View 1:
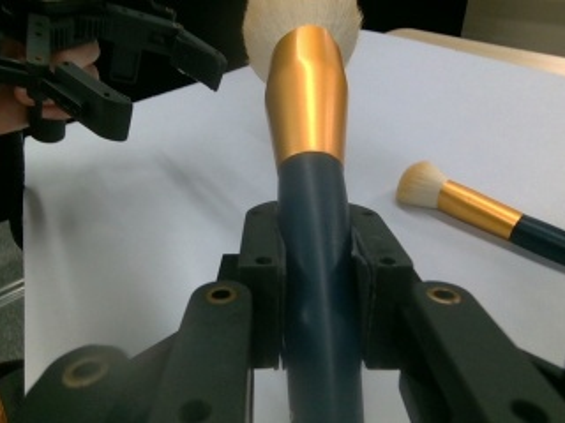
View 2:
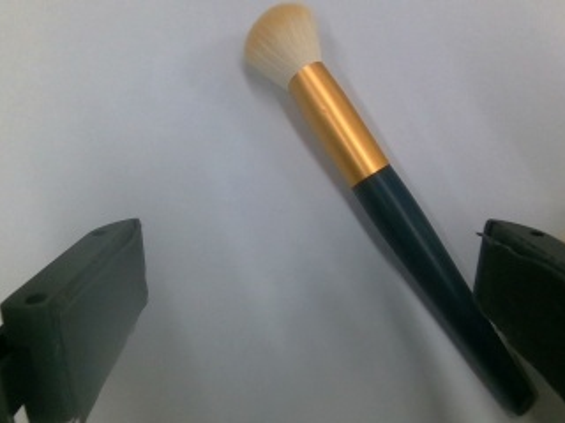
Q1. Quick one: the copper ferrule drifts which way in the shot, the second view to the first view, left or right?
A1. Right.

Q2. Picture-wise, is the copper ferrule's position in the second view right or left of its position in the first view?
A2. Left.

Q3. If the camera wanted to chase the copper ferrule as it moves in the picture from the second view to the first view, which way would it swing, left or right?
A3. Right.

